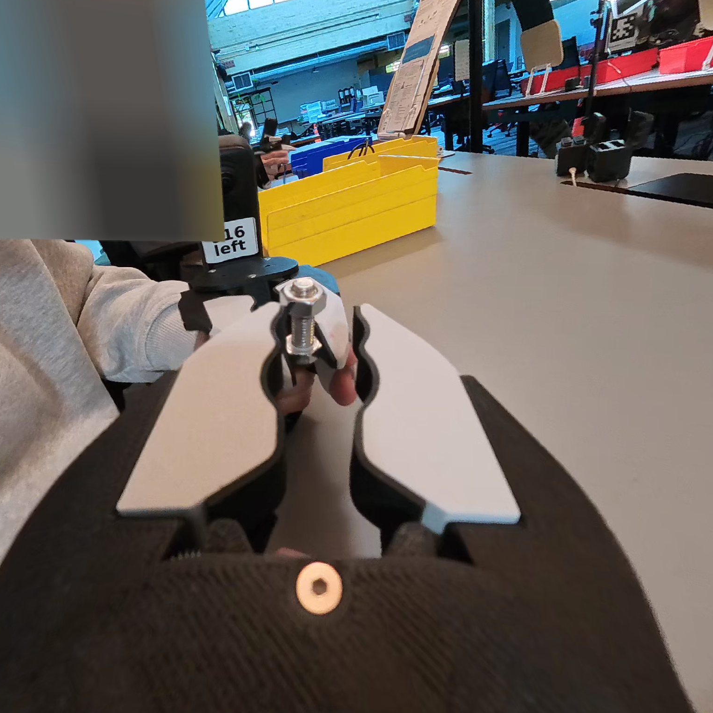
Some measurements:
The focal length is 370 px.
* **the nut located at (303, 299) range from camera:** 0.144 metres
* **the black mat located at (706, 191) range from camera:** 0.527 metres
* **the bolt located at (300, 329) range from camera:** 0.154 metres
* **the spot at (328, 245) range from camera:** 0.561 metres
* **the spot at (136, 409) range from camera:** 0.079 metres
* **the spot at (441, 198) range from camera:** 0.769 metres
